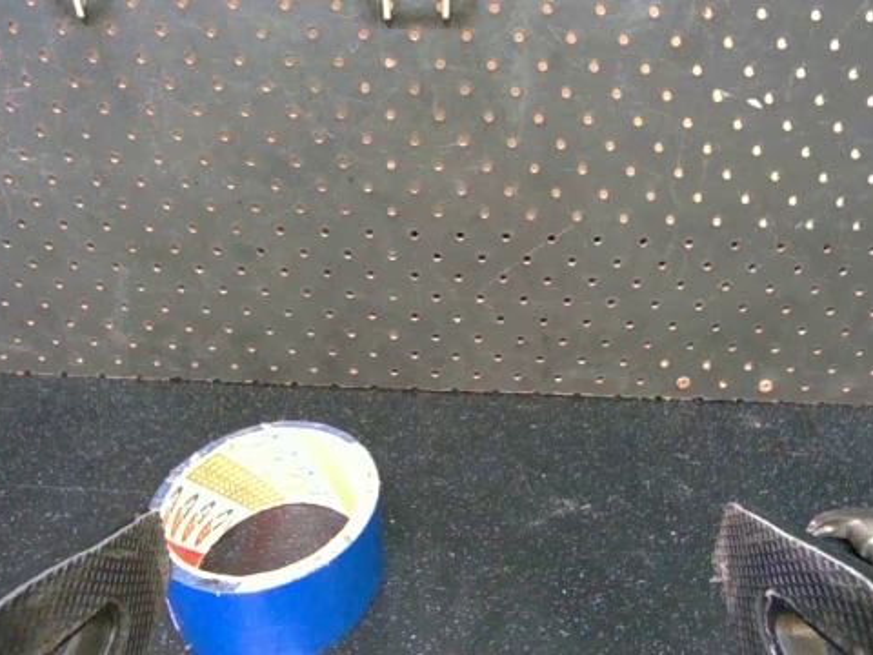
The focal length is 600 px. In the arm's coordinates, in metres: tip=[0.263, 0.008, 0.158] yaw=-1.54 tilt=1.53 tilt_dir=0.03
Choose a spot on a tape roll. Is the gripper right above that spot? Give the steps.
Tape roll: pixel (273, 528)
Going straight down, the gripper lands: below the picture
Gap right in the picture ≈ -0.080 m
Gap up in the picture ≈ 0.125 m
Picture right, in the arm's axes = (cos(yaw), sin(yaw)) = (cos(-1.54), sin(-1.54)) = (0.031, -1.000)
Picture up, in the arm's axes = (-sin(yaw), cos(yaw)) = (1.000, 0.031)
Move = gap right × picture right + gap up × picture up = -0.080 × (0.031, -1.000) + 0.125 × (1.000, 0.031) = (0.123, 0.084) m
New position = tip + move = (0.263, 0.008) + (0.123, 0.084) = (0.386, 0.092) m
Distance to move = √(0.123² + 0.084²) = 0.149 m
Lined up (within 0.02 m)? 0.149 ≥ 0.02, so no
